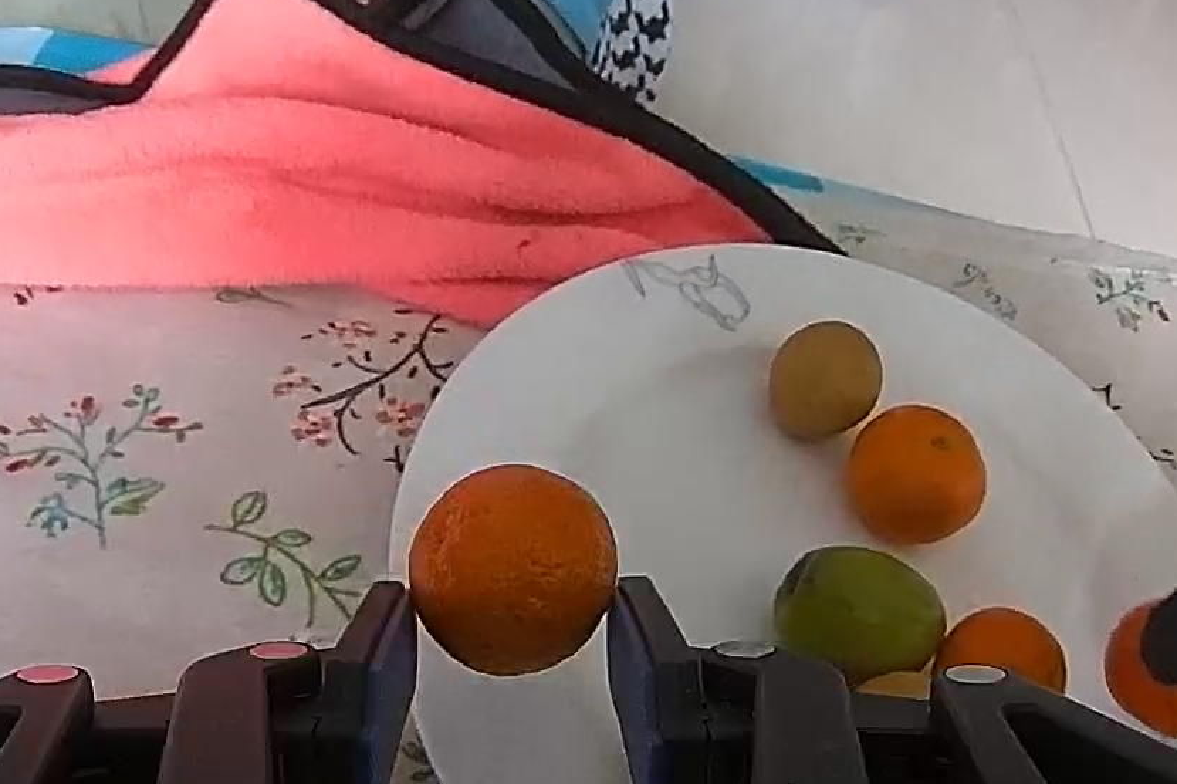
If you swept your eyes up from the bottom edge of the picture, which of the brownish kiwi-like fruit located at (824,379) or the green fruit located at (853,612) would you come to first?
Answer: the green fruit
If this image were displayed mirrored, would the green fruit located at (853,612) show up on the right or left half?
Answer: left
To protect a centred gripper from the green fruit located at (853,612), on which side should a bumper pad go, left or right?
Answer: right
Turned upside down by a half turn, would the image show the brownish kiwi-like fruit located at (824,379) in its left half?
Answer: yes
